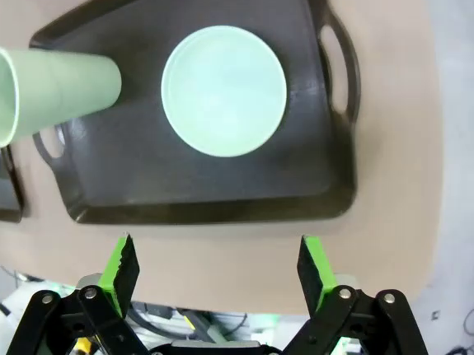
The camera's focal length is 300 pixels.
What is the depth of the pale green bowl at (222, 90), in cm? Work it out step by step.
Actual span: about 11.6 cm
Edges: (224, 25), (224, 156)
Span in the image = 156 - 25 = 131 px
Distance = focal length * actual span / span in the image = 300 * 11.6 / 131 = 26.6 cm
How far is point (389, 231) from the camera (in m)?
0.295
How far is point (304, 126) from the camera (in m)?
0.293
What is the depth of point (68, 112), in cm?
26.8
